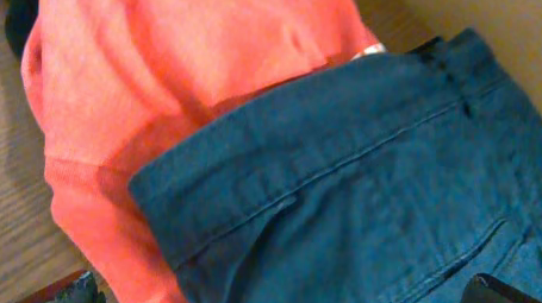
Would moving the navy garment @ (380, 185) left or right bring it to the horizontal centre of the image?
left
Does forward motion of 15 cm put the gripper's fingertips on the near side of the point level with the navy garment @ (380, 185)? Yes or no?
no
